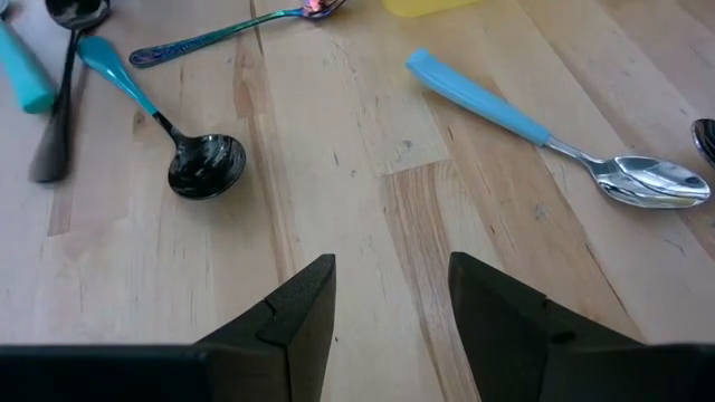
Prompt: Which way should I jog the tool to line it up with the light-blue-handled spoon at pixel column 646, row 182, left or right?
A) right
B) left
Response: A

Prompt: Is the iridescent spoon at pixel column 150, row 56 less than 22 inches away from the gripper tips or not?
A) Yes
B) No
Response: A

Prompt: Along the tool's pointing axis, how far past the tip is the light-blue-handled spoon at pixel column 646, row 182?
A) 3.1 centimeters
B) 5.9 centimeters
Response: B

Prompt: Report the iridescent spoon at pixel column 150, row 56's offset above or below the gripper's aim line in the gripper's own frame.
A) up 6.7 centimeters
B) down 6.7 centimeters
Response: A

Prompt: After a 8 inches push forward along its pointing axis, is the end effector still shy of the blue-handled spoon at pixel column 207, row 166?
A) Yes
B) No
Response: B

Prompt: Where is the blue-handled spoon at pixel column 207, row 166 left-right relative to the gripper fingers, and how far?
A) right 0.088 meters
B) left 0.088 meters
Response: B

